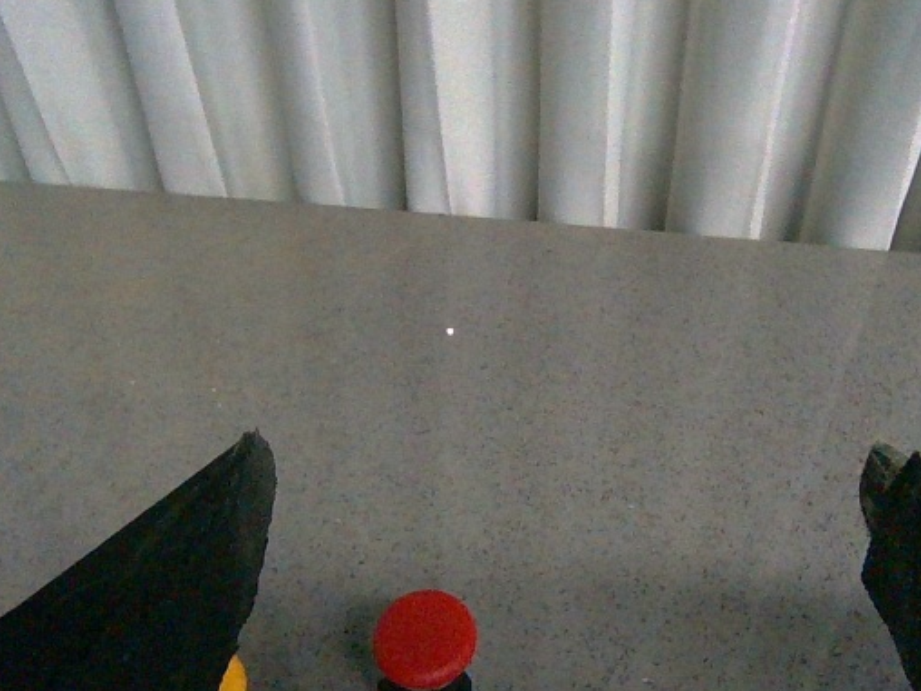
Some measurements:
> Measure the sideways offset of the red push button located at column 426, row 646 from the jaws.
Left 3.4cm.
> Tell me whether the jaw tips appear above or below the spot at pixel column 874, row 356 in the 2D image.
Below.
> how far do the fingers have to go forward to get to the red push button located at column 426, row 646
Around 8.7cm.
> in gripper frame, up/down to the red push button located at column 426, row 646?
Down 16.5cm.
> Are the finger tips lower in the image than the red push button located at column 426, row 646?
No.
